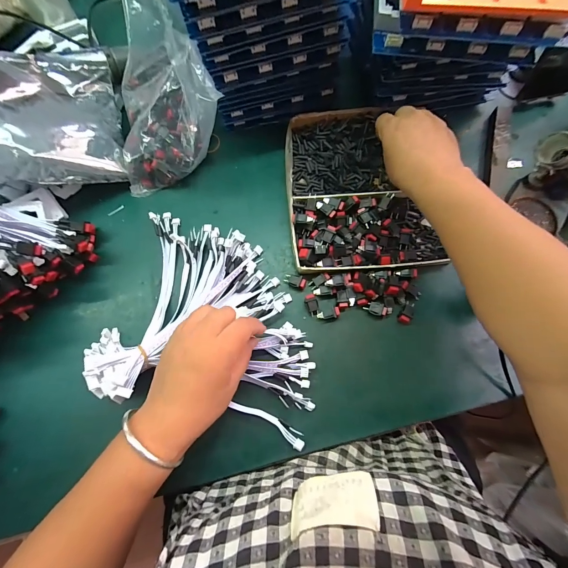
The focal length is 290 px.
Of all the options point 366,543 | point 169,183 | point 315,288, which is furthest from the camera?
point 169,183

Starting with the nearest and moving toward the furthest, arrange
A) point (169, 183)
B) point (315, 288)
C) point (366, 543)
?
point (366, 543) < point (315, 288) < point (169, 183)

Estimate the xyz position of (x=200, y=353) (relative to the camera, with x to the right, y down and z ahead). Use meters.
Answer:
(-0.068, 0.057, 0.240)

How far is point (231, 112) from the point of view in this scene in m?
0.374

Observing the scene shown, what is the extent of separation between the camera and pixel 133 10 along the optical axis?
0.288 m

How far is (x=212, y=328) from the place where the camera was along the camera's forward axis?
257 mm

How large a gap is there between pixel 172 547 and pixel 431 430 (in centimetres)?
33.3

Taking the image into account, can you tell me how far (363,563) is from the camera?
0.569 ft

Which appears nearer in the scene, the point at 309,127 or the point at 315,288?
the point at 315,288

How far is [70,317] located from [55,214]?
0.125m

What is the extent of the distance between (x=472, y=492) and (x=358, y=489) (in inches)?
8.60

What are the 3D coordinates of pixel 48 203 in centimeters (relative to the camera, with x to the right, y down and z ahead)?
(-27.9, -9.5, 34.8)

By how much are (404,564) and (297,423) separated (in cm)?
15.0

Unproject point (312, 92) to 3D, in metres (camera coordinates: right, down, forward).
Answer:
(0.038, -0.250, 0.384)

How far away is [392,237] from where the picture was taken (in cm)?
34.7

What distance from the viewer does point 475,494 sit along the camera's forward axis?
1.065ft

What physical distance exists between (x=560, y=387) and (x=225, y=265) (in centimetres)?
30.3

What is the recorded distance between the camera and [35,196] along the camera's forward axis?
35.0 cm

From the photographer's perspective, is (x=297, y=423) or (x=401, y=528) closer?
(x=401, y=528)

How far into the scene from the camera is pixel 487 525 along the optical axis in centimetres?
18.4

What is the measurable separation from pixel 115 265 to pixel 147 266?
42 mm

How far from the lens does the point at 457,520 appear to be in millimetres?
184

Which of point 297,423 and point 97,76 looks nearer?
point 297,423
